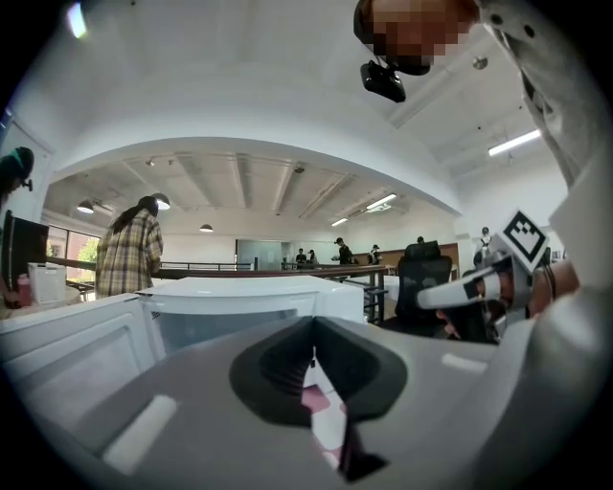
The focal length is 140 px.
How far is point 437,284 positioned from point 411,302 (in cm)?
29.4

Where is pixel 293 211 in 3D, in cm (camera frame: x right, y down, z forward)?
(-61.2, -140.9, 615.4)

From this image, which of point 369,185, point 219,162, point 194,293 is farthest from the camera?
point 369,185

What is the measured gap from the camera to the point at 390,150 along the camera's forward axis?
184.2 centimetres

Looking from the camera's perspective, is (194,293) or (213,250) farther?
(213,250)

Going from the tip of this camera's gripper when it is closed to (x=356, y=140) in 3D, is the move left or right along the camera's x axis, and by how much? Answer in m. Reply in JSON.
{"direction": "right", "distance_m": 0.637}

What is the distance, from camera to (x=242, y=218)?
220.22 inches

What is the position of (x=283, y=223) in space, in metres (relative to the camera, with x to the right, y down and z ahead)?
(-1.015, -0.899, 6.098)

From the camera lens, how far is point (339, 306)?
28.3cm

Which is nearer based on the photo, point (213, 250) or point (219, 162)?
point (219, 162)

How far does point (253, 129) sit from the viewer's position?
3.826ft

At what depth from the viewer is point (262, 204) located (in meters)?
5.845

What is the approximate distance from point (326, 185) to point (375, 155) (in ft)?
9.775

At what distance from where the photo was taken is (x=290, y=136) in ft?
4.230

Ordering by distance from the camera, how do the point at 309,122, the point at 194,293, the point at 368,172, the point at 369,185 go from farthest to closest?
the point at 369,185 → the point at 368,172 → the point at 309,122 → the point at 194,293

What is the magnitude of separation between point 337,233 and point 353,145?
4980mm

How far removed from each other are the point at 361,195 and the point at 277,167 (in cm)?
309.2

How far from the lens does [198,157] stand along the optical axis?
9.492 feet

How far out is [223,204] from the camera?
5.176m

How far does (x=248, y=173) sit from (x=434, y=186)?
190.21 inches

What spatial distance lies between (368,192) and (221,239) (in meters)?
5.835

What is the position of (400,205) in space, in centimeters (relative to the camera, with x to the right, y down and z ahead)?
(349.6, -147.3, 479.0)

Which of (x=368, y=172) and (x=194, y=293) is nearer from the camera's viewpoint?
(x=194, y=293)

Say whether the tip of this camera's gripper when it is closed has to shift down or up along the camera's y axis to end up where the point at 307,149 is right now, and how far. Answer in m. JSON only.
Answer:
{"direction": "up", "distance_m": 1.033}

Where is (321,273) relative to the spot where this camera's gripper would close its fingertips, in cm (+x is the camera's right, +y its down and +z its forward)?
(11.3, 20.4, 115.6)

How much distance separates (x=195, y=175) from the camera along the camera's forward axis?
3.449 meters

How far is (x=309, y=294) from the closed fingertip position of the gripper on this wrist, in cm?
18.8
